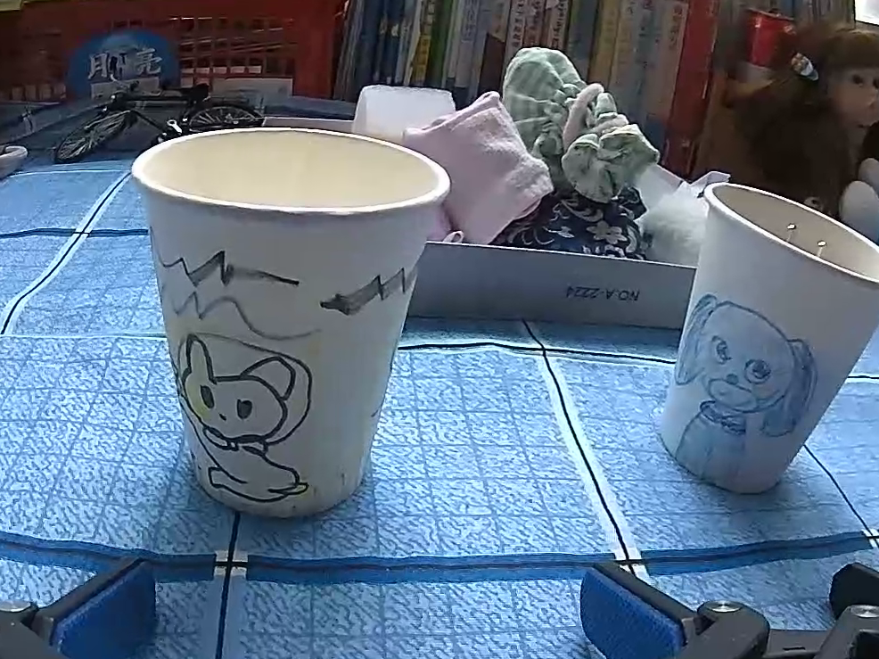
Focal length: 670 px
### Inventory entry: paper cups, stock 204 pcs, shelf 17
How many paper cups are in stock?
There are 204 pcs of paper cups in stock.

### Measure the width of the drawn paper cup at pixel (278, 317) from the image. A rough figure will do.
Roughly 0.06 m

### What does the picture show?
Two paper cups with animal drawings stand on a blue checked cloth, with a box of fabric items, a toy bicycle, a doll and books behind them.

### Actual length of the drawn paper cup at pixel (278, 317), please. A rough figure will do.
Roughly 0.11 m

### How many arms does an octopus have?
Eight

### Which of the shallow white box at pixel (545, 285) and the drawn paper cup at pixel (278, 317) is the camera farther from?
The shallow white box

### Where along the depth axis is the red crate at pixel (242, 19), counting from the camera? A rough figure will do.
Roughly 0.49 m

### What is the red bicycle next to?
The bicycle is black, not red; it's by a red crate.

